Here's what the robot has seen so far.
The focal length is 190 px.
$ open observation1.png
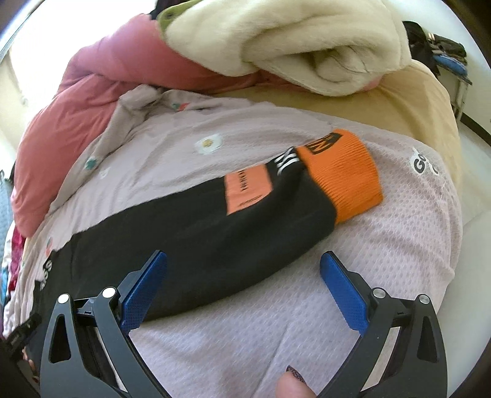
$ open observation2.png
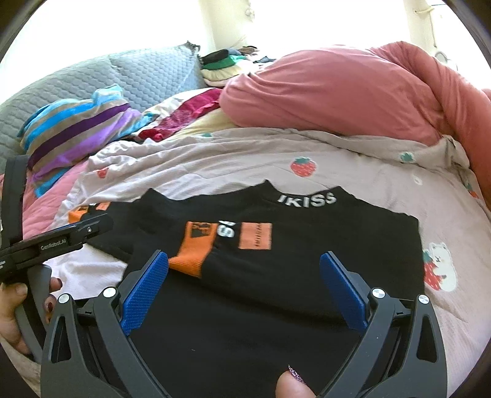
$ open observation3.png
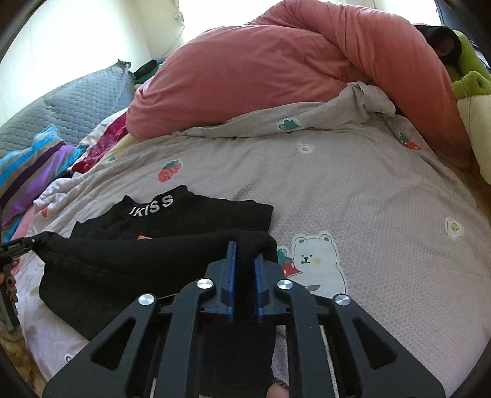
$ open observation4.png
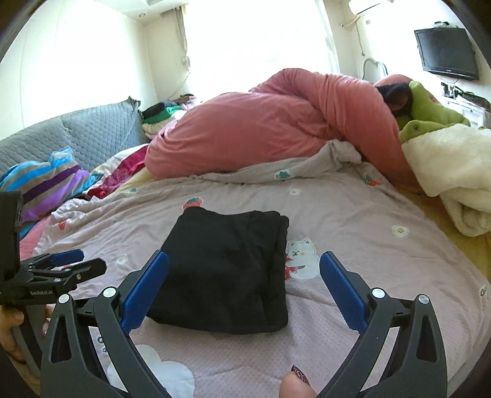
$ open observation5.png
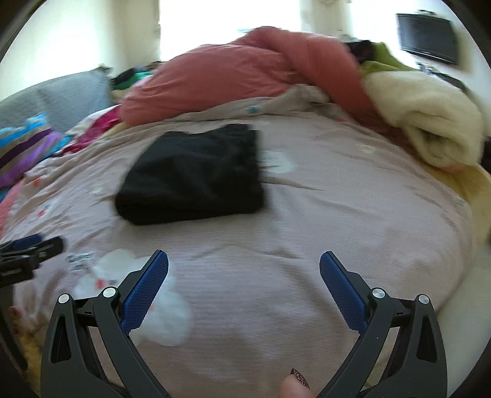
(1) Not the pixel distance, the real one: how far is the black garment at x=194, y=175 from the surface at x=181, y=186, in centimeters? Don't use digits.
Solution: Two centimetres
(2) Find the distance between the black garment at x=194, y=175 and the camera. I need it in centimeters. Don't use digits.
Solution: Twenty-one centimetres
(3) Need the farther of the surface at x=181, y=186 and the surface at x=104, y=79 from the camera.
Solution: The surface at x=104, y=79
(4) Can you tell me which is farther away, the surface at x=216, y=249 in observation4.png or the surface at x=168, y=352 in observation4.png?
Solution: The surface at x=216, y=249 in observation4.png
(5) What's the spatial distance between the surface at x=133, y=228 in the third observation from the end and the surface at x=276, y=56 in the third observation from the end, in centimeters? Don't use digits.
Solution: Forty-two centimetres
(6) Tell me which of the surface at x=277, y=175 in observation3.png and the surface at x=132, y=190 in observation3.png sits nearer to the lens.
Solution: The surface at x=277, y=175 in observation3.png
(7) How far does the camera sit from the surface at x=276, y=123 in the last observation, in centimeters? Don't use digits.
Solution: Forty-seven centimetres
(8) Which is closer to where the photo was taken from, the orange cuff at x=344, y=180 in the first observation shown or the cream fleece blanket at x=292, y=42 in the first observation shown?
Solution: The orange cuff
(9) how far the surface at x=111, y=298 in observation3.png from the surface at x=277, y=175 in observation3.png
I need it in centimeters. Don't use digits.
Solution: Twenty-nine centimetres
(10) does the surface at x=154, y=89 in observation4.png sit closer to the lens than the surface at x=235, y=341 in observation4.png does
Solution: No
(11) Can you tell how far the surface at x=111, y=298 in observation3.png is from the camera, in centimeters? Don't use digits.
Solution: Sixteen centimetres
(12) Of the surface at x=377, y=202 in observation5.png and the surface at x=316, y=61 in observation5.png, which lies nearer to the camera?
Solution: The surface at x=377, y=202 in observation5.png
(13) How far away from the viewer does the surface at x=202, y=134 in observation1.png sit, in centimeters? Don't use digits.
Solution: Twenty-four centimetres
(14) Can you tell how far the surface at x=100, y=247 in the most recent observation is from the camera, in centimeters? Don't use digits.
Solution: Nineteen centimetres
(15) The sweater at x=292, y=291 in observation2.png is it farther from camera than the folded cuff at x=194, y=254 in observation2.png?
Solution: No
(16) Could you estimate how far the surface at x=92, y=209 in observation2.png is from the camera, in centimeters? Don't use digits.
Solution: Thirty-seven centimetres
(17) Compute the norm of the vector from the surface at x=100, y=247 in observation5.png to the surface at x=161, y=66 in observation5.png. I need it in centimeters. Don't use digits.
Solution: Sixty-nine centimetres
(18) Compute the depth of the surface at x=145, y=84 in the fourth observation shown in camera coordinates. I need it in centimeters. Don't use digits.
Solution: Two hundred twelve centimetres
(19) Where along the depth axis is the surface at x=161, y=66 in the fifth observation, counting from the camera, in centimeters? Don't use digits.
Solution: Fifty-four centimetres
